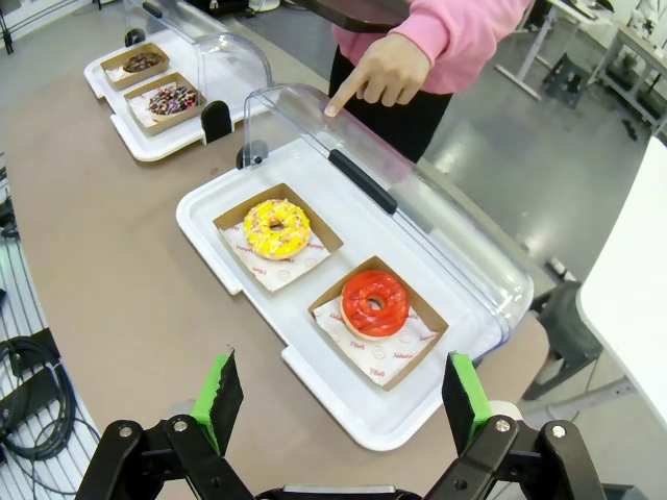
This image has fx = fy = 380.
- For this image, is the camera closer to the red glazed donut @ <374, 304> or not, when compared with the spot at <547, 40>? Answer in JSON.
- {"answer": true}
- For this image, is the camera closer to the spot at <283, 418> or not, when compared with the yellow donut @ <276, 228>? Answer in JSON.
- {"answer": true}
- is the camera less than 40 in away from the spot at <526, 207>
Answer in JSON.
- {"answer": false}
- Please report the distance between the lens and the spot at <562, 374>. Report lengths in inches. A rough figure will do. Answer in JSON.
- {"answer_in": 47}
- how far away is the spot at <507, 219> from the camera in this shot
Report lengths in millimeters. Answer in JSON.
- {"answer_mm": 1915}
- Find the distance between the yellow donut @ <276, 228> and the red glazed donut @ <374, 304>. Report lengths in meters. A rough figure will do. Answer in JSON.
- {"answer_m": 0.18}
